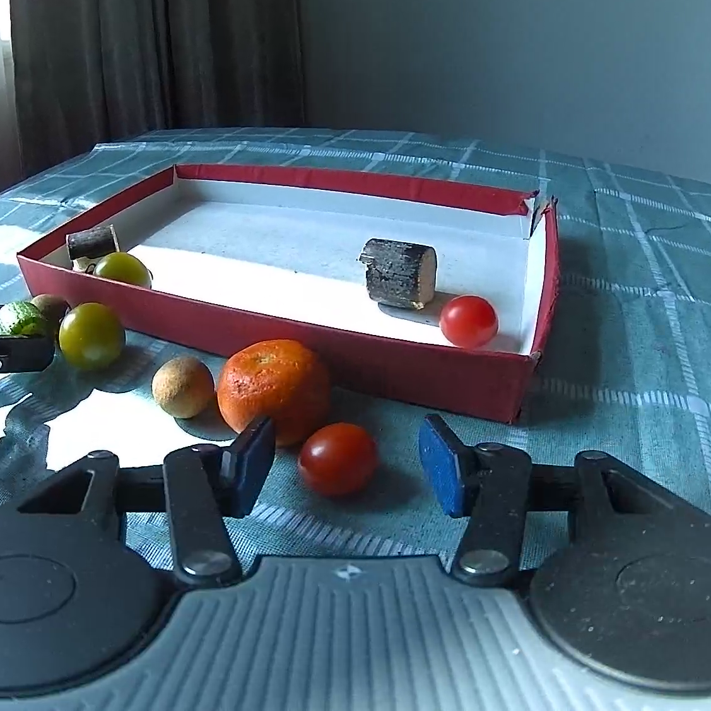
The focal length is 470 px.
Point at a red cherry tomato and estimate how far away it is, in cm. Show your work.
Pixel: (338, 458)
Endpoints: (298, 466), (377, 454)
Size in pixels = sqrt((377 - 298)^2 + (466 - 454)^2) = 80 px
True size: about 2.6 cm
Distance from the camera = focal length * true size / size in pixels = 470 * 2.6 / 80 = 15.3 cm
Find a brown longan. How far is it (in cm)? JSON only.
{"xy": [182, 387], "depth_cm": 18.3}
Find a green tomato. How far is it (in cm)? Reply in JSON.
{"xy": [92, 334], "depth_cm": 20.8}
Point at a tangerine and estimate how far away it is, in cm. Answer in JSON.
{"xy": [273, 388], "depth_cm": 16.5}
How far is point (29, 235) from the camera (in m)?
0.38
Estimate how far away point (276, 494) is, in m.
0.16
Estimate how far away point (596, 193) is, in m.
0.42
